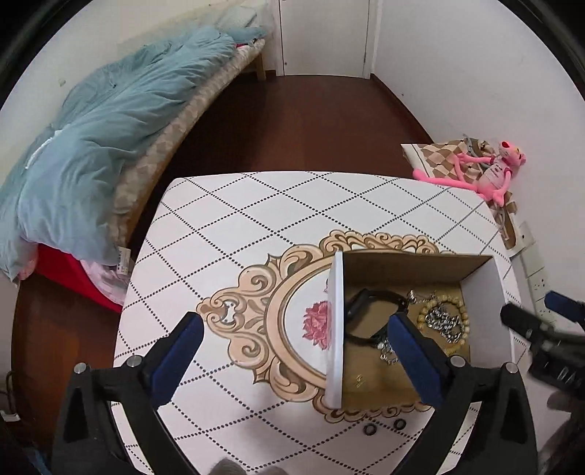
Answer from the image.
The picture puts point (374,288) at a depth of 220mm.
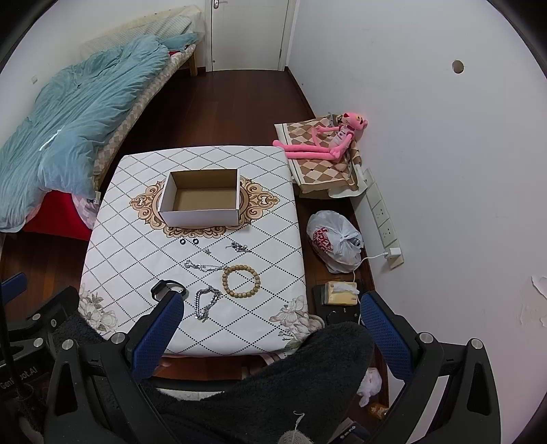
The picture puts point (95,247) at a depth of 417mm.
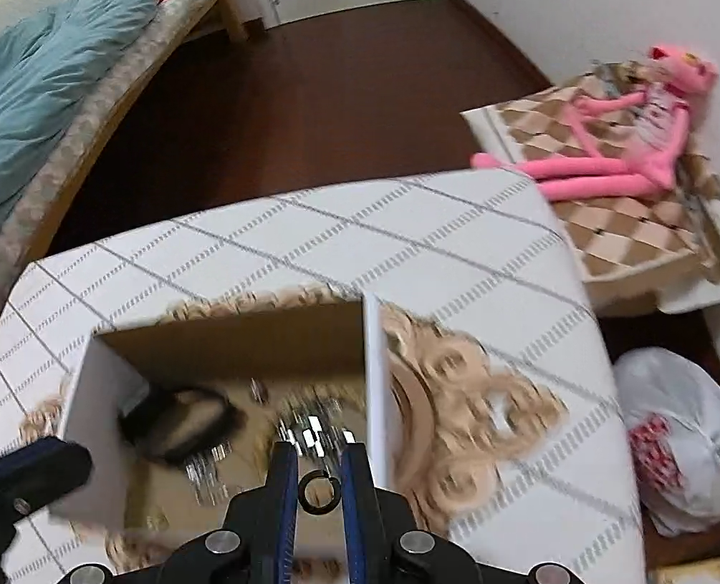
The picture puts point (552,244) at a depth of 303mm.
